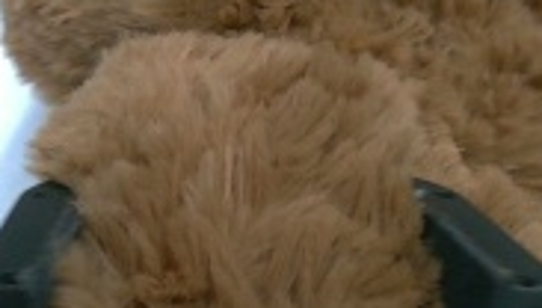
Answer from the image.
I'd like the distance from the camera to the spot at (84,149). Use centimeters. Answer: 9.3 centimeters
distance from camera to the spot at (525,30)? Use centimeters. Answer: 15.1 centimeters
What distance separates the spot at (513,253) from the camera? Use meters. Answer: 0.083 meters
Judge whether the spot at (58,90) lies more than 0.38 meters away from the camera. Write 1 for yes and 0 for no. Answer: 0
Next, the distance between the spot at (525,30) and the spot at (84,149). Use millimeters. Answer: 104 millimeters
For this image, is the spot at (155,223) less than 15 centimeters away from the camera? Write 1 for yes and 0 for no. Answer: 1
